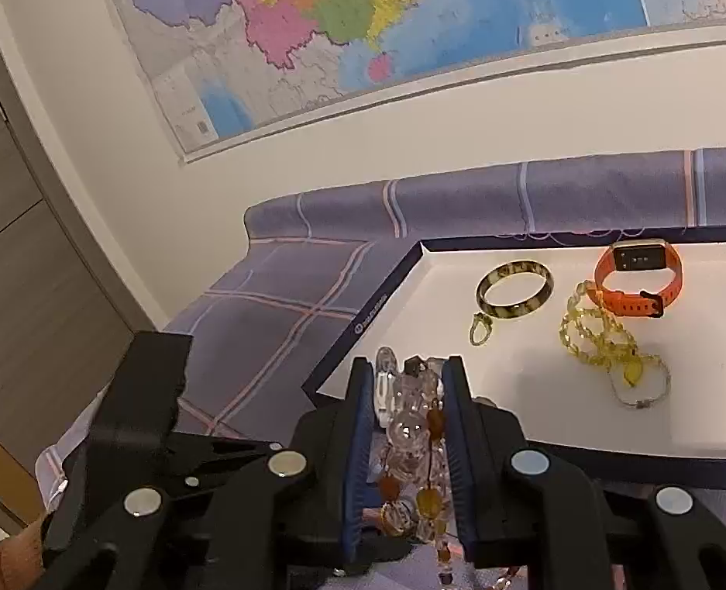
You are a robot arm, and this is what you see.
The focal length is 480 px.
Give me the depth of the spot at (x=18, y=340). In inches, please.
48.3in.
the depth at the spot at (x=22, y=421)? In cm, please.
123.2cm.
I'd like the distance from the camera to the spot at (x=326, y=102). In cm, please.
About 54.5cm from the camera.
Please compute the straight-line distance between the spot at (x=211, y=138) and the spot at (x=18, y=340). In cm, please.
Around 106.8cm, point to point.
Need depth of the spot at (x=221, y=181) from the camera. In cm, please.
That's 80.4cm.
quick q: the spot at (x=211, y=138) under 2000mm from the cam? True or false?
True.
